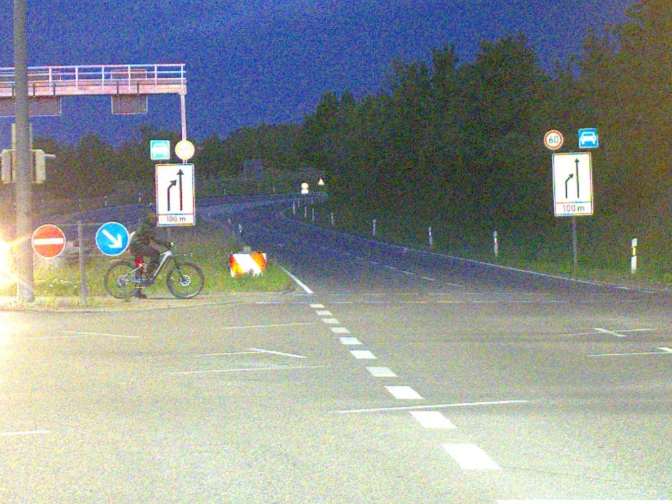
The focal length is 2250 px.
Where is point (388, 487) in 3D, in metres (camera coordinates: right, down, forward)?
(0.31, 1.38, 13.31)

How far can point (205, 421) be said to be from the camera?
17745mm

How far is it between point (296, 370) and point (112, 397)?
13.7 feet

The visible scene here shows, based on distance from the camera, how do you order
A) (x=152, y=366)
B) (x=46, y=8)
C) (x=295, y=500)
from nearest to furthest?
1. (x=295, y=500)
2. (x=152, y=366)
3. (x=46, y=8)

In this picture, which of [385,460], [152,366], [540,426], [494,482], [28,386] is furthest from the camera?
[152,366]

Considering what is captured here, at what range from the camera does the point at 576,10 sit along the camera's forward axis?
72310mm

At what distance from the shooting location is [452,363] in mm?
25080

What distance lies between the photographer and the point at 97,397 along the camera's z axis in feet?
65.9

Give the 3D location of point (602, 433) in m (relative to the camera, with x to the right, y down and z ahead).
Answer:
(1.99, 1.34, 16.87)

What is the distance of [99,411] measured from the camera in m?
18.6

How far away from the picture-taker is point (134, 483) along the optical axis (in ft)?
43.7

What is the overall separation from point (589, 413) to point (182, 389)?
14.0ft

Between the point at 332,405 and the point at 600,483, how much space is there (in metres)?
6.18

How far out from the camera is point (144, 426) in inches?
679

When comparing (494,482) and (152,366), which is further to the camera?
(152,366)

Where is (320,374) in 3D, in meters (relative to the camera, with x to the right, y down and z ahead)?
(-0.16, 1.27, 23.37)

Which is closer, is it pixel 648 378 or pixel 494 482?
pixel 494 482

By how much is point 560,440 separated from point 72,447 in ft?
11.5

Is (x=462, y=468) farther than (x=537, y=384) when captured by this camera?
No

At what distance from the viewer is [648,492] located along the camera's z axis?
516 inches

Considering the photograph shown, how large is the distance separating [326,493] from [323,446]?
9.84ft

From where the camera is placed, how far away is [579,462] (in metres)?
14.8

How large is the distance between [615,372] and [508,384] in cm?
227
